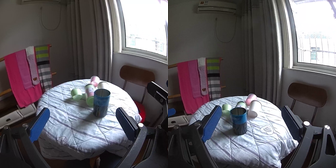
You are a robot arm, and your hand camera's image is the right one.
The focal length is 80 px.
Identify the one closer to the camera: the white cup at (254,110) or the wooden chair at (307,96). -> The closer one is the white cup.
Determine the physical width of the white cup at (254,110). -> 6.0 cm, roughly.
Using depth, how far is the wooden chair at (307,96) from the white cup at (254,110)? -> Straight line: 58.5 cm.
